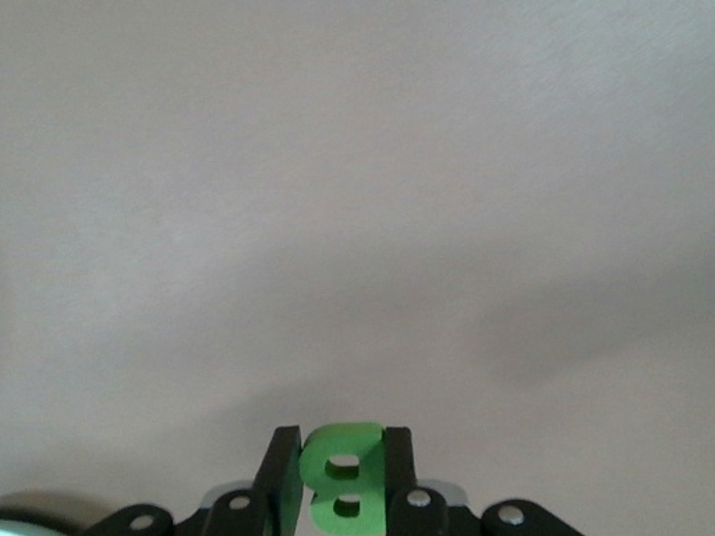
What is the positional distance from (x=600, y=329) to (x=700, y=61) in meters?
0.113

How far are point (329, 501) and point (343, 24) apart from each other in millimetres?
182

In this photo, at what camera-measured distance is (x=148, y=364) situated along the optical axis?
26.9cm

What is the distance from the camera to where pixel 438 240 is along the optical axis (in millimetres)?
232

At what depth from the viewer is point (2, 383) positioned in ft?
0.943

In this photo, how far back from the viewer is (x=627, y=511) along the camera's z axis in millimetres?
239

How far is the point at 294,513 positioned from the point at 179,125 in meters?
0.175

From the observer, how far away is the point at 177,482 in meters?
0.279

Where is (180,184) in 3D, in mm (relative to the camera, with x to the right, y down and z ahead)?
(-81, -38, 249)

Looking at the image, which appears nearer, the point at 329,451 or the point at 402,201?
the point at 329,451

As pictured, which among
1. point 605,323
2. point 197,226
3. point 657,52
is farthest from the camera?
point 197,226

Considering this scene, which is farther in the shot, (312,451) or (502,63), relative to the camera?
(502,63)

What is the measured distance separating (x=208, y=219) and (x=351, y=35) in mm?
103

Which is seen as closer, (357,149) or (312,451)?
(312,451)

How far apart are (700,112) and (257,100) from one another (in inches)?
7.14

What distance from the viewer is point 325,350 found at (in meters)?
0.251

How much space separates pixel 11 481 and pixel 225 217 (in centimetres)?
19.4

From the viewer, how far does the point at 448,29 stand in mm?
216

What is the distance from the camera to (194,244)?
0.253 m

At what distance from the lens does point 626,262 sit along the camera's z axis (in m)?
0.220

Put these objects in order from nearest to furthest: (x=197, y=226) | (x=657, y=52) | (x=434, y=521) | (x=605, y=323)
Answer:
(x=434, y=521) → (x=657, y=52) → (x=605, y=323) → (x=197, y=226)

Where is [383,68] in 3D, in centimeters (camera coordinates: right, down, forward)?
(1.1, -8.3, 22.3)

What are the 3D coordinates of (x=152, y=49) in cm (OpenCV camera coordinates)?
(-9.1, -9.7, 24.0)
